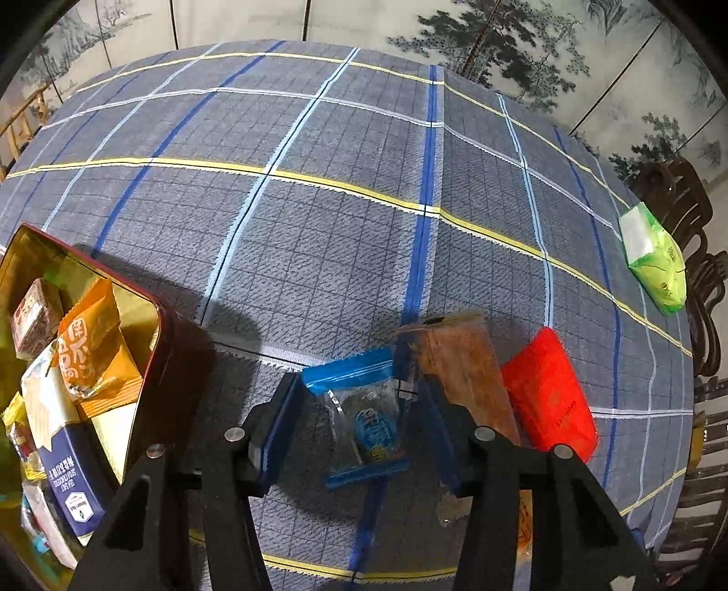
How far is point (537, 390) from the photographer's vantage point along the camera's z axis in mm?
134

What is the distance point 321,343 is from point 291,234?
6.2 cm

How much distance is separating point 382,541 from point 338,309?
0.125m

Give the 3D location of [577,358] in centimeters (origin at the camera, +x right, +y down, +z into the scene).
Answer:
(15.9, 3.6, 16.0)

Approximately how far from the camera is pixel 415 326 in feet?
0.451

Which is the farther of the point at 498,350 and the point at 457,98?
the point at 457,98

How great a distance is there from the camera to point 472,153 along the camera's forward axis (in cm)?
20.3

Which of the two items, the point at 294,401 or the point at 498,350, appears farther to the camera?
the point at 498,350

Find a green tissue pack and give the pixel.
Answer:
(655, 254)

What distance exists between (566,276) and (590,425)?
117 millimetres

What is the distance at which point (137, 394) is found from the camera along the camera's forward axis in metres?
0.096

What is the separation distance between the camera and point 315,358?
130 mm

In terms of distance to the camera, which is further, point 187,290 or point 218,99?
point 218,99

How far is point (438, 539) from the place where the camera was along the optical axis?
0.110 metres

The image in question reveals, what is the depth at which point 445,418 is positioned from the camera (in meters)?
0.084

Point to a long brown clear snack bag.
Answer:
[463,372]

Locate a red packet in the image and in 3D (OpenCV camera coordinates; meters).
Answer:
(548, 393), at (0.111, 0.050, 0.134)

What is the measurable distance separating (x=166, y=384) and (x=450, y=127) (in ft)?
0.918

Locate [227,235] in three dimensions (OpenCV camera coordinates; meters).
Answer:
(-0.076, -0.041, 0.141)

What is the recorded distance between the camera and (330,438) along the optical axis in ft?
0.394
